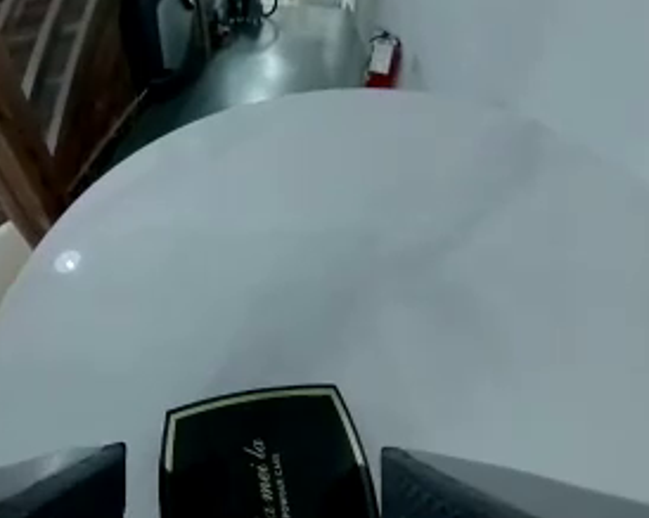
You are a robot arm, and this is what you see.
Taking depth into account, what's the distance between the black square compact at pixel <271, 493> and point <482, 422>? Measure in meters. roughly 0.09 m
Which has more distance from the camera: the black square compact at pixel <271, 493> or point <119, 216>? point <119, 216>
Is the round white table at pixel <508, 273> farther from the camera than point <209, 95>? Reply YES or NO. NO
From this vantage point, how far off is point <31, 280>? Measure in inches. roughly 6 in
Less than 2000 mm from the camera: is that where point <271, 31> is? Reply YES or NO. NO
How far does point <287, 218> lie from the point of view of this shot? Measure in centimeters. roughly 21 cm
